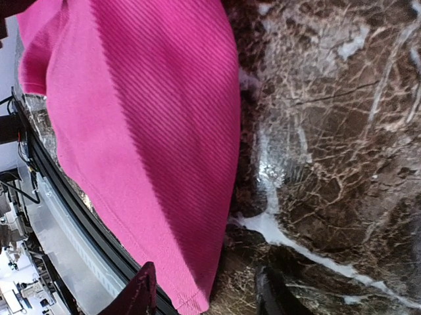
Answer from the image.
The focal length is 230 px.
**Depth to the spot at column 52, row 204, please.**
The spot at column 52, row 204 sits about 30.8 centimeters away.

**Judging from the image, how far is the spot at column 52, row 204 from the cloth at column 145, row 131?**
33.3 centimeters

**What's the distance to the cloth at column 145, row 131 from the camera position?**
It's roughly 8.1 centimeters from the lens.

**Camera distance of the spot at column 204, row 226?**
Somewhere near 9.8 centimeters.

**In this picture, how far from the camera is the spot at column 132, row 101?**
Around 7.8 centimeters.

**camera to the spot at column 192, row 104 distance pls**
About 7.9 centimeters from the camera.

